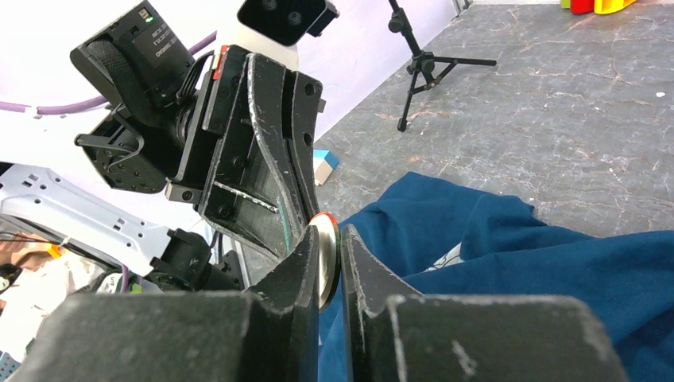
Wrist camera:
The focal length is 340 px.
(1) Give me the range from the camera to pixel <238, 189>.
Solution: 194 mm
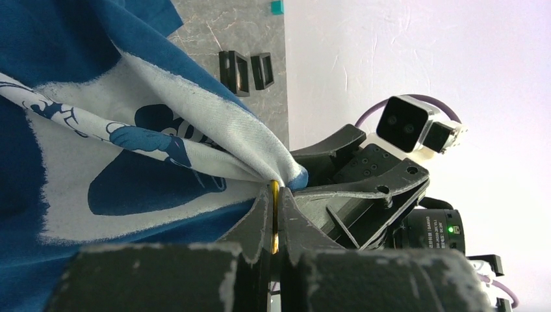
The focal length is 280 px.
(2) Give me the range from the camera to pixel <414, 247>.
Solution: 258 mm
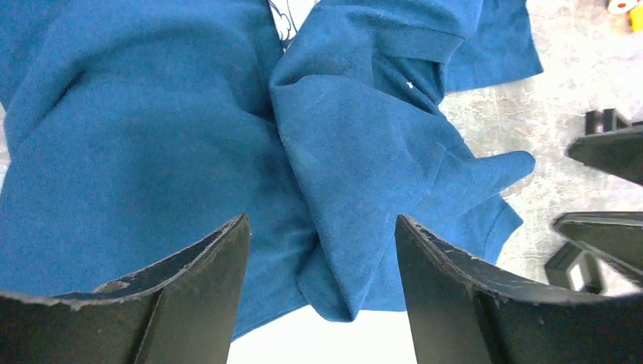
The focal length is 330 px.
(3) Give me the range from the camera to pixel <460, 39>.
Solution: 251 mm
